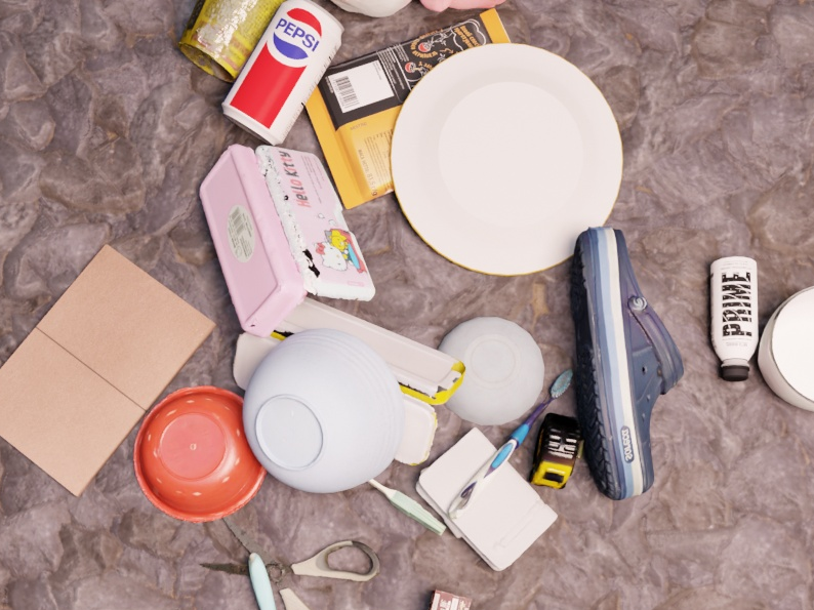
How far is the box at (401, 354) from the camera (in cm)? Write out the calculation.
Edges: (241, 334), (437, 425)
Actual size: about 20.2 cm
Size in the image = sqrt((437 - 241)^2 + (425 - 334)^2) = 216 px
Focal length: about 940 px
Distance from the camera = focal length * actual size / size in the image = 940 * 20.2 / 216 = 87.9 cm
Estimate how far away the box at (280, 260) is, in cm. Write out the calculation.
Edges: (230, 145), (290, 314)
Actual size: about 17.1 cm
Size in the image = sqrt((290 - 230)^2 + (314 - 145)^2) = 179 px
Distance from the camera = focal length * actual size / size in the image = 940 * 17.1 / 179 = 89.8 cm
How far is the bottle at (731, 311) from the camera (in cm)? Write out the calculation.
Edges: (732, 256), (735, 381)
Actual size: about 11.8 cm
Size in the image = sqrt((735 - 732)^2 + (381 - 256)^2) = 125 px
Distance from the camera = focal length * actual size / size in the image = 940 * 11.8 / 125 = 88.7 cm
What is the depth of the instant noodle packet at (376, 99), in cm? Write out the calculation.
Edges: (308, 116), (509, 41)
Actual size: about 21.7 cm
Size in the image = sqrt((509 - 308)^2 + (116 - 41)^2) = 215 px
Distance from the camera = focal length * actual size / size in the image = 940 * 21.7 / 215 = 94.9 cm
